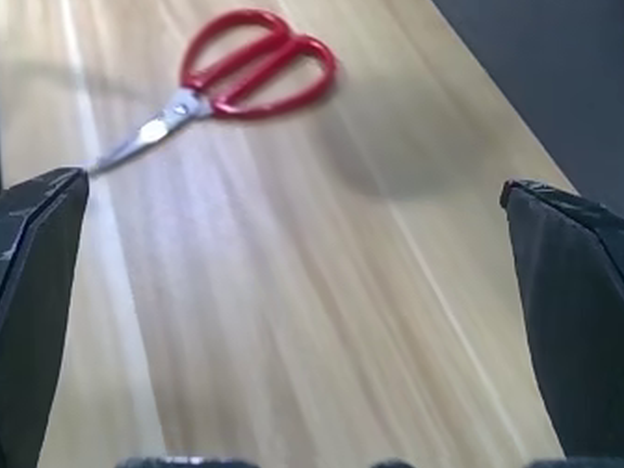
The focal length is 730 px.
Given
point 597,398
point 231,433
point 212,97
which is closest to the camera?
point 597,398

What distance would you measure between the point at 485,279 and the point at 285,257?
9.6cm

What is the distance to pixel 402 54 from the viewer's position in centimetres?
46.0

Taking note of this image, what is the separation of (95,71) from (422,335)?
24.4 cm

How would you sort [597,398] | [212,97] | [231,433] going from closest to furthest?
[597,398], [231,433], [212,97]

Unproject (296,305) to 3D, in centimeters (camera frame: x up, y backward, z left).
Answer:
(-3.2, -34.5, 0.8)

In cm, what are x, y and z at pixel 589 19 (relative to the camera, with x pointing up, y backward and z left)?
(10.3, -35.8, -13.2)

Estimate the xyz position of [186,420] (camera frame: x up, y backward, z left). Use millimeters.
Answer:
(-76, -307, 52)

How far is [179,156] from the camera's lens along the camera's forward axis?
15.44 inches

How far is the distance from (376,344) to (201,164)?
0.134 m

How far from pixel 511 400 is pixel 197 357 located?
0.441ft

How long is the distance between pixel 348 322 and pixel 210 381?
68 mm

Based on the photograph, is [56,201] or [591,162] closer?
[56,201]

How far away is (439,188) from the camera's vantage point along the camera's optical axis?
397 millimetres

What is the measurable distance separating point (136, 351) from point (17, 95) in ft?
0.604

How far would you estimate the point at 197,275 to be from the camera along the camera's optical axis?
1.144ft

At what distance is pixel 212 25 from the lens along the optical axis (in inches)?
17.86

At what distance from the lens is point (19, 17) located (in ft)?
1.485

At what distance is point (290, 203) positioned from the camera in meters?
0.381

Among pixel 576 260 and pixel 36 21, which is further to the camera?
pixel 36 21

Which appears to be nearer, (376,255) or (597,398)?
(597,398)

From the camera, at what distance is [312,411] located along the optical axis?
12.44 inches

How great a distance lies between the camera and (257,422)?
311 mm
